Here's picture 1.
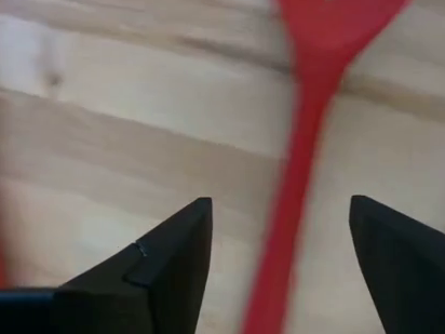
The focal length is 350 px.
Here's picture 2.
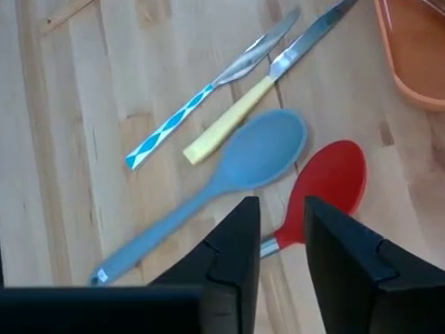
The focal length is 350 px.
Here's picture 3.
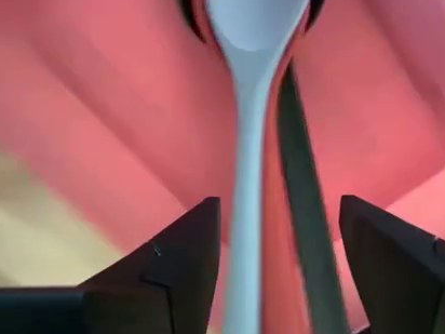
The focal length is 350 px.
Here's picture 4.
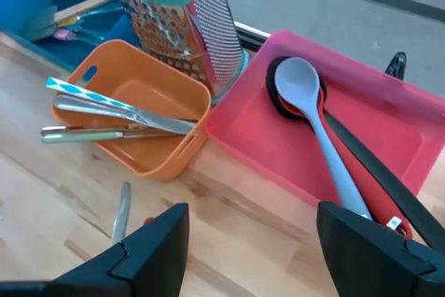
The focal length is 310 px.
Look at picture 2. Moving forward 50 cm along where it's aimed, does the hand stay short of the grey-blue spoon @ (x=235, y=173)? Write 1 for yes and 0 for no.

0

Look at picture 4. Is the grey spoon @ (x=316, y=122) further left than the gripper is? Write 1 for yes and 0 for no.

0

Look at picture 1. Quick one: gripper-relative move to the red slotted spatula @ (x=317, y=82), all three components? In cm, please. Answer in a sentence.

Relative to the jaws and in their own frame, the red slotted spatula @ (x=317, y=82) is 1.4 cm right, 3.3 cm up and 4.7 cm forward.

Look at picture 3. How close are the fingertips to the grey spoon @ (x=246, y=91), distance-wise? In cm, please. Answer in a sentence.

From the end effector fingertips to the grey spoon @ (x=246, y=91) it is 7.8 cm.

